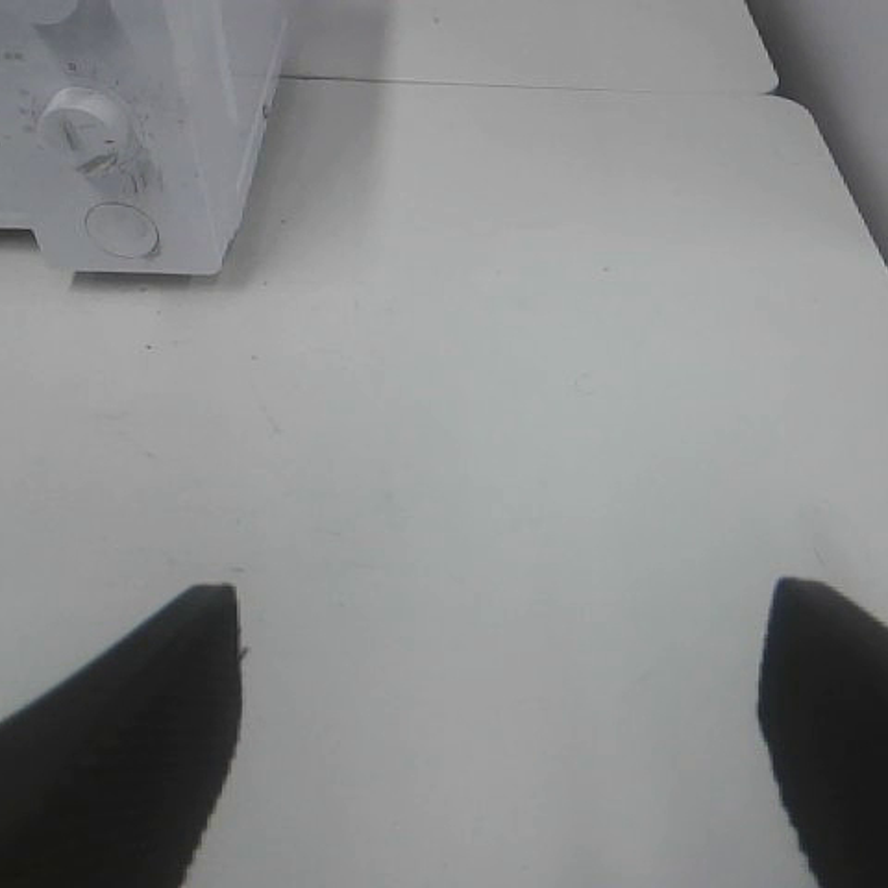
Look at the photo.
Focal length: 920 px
Q1. Does hugging the left side of the frame give more or less clearance from the round button @ (119, 230) than hugging the right side?
1. less
2. more
A1. 1. less

Q2. To get farther from the round white knob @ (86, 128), which way should the gripper slide sideways in the camera's view, right or left?
1. right
2. left
A2. 1. right

Q3. Suppose the round white knob were carried across to the other side of the gripper. Would the gripper then be to the right of it, as the camera sees it?
1. no
2. yes
A3. 1. no

